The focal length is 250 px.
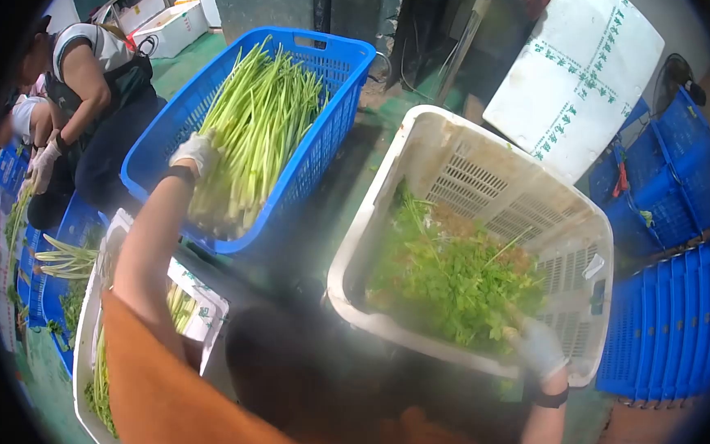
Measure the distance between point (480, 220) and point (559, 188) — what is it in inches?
12.07

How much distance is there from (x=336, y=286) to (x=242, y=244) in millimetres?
154

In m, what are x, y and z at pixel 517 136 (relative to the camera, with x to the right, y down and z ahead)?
(0.504, -0.266, 0.626)

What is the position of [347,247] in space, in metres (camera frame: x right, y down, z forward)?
(-0.012, 0.038, 0.379)

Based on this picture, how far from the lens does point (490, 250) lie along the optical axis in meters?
0.718

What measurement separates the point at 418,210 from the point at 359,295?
32.4 centimetres

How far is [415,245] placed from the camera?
0.737 metres

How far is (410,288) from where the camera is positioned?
0.661 m

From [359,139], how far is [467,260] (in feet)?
1.883

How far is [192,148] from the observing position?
1.077 feet

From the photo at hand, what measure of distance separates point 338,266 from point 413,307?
0.361m

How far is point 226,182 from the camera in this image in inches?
17.17

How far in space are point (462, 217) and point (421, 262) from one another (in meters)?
0.205

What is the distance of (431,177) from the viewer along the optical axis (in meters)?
0.696

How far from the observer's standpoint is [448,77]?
66.8 centimetres

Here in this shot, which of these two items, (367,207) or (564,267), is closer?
(367,207)

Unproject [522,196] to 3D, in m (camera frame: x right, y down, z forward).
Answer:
(0.464, -0.072, 0.584)

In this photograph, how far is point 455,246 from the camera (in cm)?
71.8

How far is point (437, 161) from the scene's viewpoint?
2.051 feet
